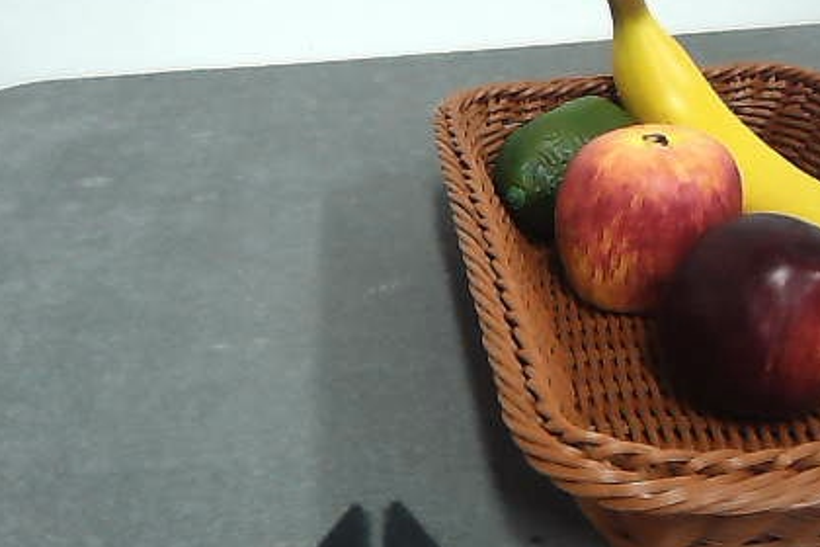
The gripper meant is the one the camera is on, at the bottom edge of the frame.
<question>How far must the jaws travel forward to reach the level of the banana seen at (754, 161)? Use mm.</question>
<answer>Ignoring sideways offset, the banana seen at (754, 161) is ahead of the fingertips along the approach axis by 265 mm.</answer>
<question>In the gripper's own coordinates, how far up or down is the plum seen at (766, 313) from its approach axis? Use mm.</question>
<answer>The up/down offset of the plum seen at (766, 313) from the tool axis, in the tool frame, is 23 mm down.</answer>
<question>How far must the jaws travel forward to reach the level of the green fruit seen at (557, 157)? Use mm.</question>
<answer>Ignoring sideways offset, the green fruit seen at (557, 157) is ahead of the fingertips along the approach axis by 282 mm.</answer>
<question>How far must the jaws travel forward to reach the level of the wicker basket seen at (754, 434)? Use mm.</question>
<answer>Ignoring sideways offset, the wicker basket seen at (754, 434) is ahead of the fingertips along the approach axis by 157 mm.</answer>
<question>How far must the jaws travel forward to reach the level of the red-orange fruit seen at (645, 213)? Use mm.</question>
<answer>Ignoring sideways offset, the red-orange fruit seen at (645, 213) is ahead of the fingertips along the approach axis by 214 mm.</answer>
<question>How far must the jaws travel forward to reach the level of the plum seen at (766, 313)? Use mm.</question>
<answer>Ignoring sideways offset, the plum seen at (766, 313) is ahead of the fingertips along the approach axis by 150 mm.</answer>
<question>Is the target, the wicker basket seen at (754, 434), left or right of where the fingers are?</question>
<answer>Relative to the gripper, the wicker basket seen at (754, 434) is on the right.</answer>
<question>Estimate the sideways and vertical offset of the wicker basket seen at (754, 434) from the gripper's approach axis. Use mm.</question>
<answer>To line the gripper up with the wicker basket seen at (754, 434) in its own frame, it should move 123 mm to the right and 68 mm down.</answer>
